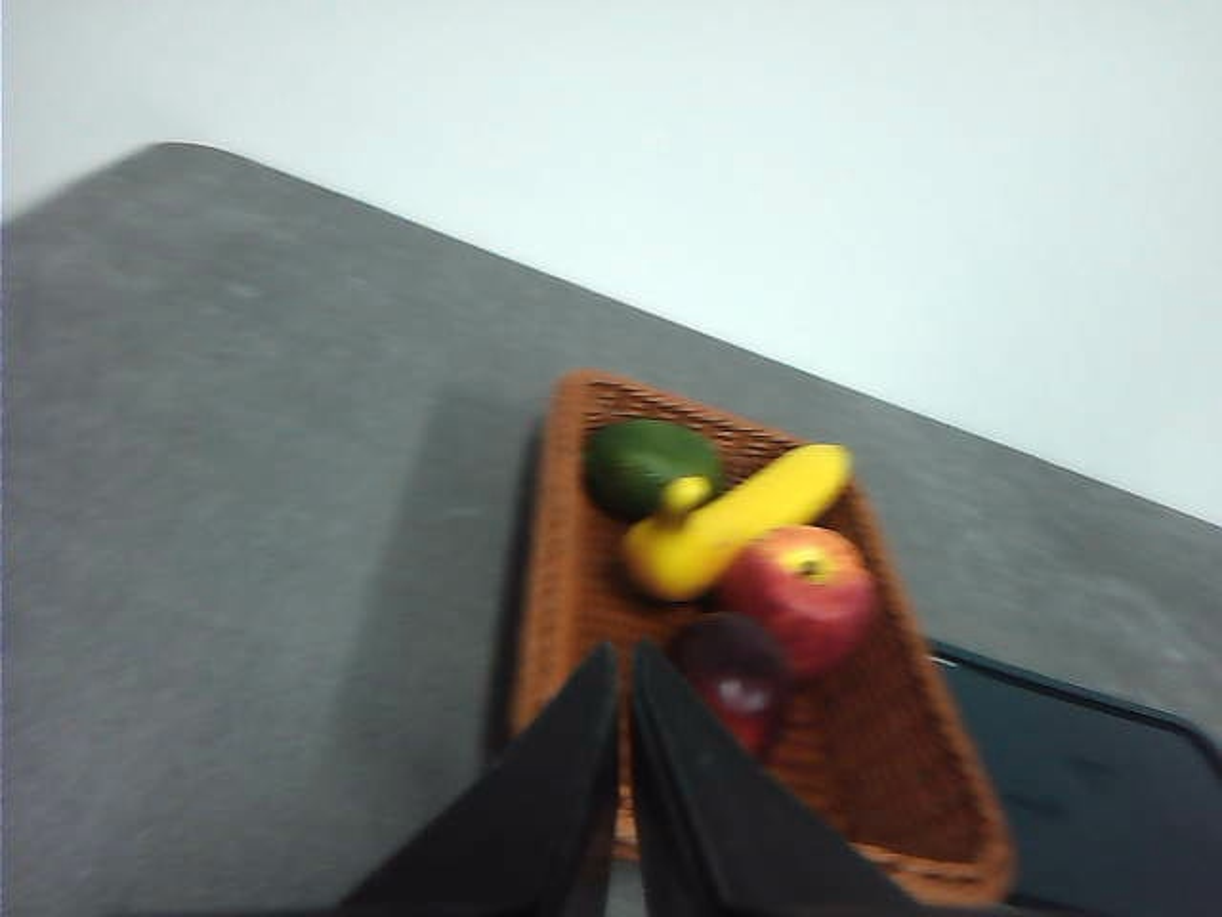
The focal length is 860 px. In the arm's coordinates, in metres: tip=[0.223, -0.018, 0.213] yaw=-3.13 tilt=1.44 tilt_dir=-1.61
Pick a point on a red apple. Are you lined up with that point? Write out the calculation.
Red apple: at (802, 595)
Going straight down, the gripper lands: below the image
Error right in the image ≈ 0.127 m
Error up in the image ≈ 0.217 m
Image right, in the arm's axes = (cos(yaw), sin(yaw)) = (cos(-3.13), sin(-3.13)) = (-1.000, -0.012)
Image up, in the arm's axes = (-sin(yaw), cos(yaw)) = (0.012, -1.000)
Move = error right * image right + error up * image up = 0.127 * (-1.000, -0.012) + 0.217 * (0.012, -1.000) = (-0.124, -0.219) m
New position = tip + move = (0.223, -0.018) + (-0.124, -0.219) = (0.099, -0.237) m
Length of the move = sqrt((-0.124)^2 + (-0.219)^2) = 0.252 m
Lined up (within 0.02 m)? 0.252 >= 0.02, so no
